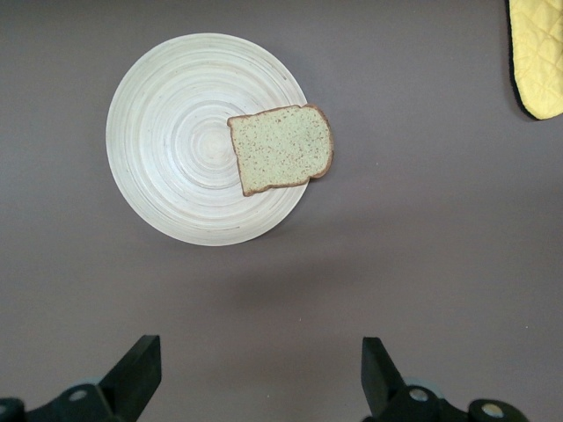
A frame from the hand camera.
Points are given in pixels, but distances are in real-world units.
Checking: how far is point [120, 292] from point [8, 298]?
18.6 cm
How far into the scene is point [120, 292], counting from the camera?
56.0 cm
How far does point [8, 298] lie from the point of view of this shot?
55.7 cm
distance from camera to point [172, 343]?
57.3 cm
